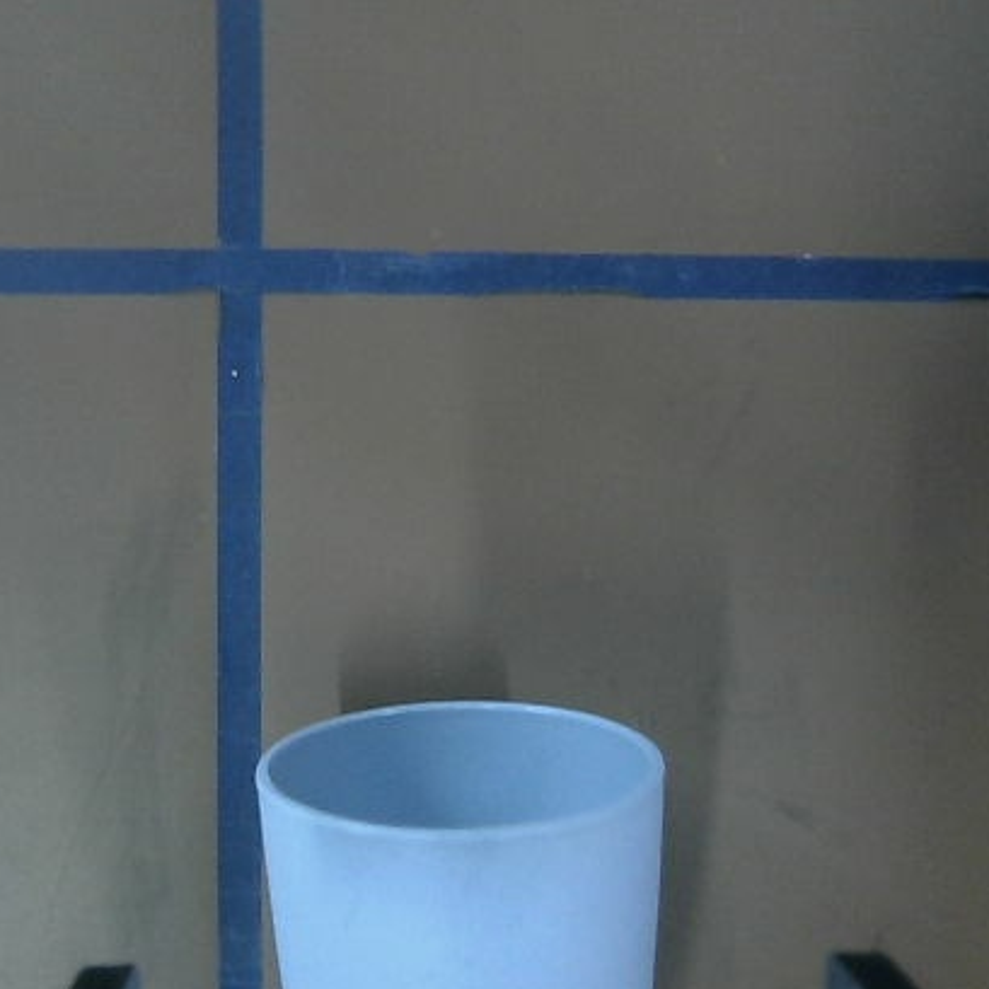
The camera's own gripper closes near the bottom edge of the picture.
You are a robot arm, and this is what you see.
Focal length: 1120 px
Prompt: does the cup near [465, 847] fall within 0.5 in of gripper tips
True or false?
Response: false

